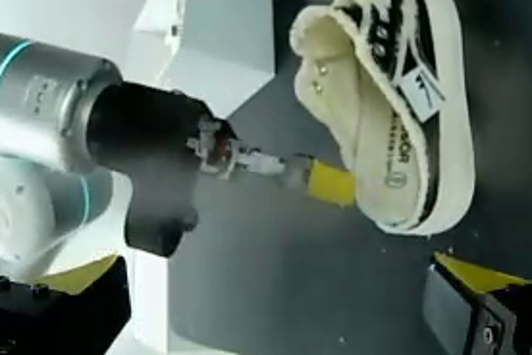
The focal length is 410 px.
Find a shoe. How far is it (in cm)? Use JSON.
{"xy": [382, 78], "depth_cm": 26.4}
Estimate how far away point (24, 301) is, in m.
0.067
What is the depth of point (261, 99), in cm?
58.0
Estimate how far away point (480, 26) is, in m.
0.291
